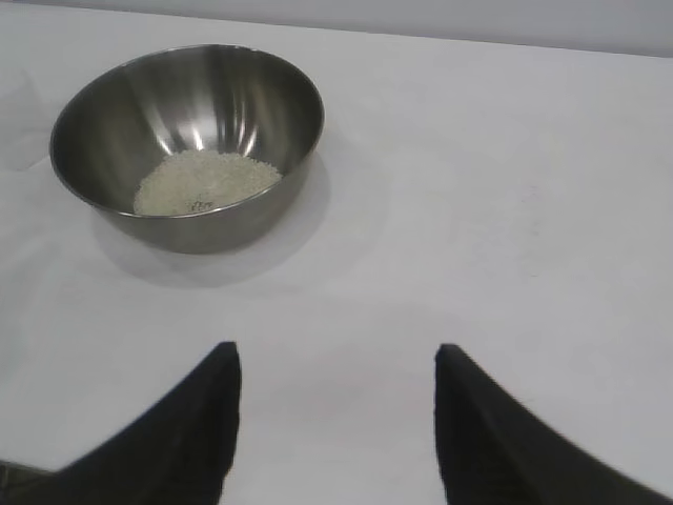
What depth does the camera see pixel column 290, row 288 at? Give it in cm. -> ~40.5 centimetres
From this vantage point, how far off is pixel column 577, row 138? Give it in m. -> ~0.513 metres
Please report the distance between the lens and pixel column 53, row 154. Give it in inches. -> ~15.0 inches
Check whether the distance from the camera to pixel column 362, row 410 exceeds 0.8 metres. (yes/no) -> no
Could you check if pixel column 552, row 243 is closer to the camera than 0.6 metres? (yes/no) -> yes
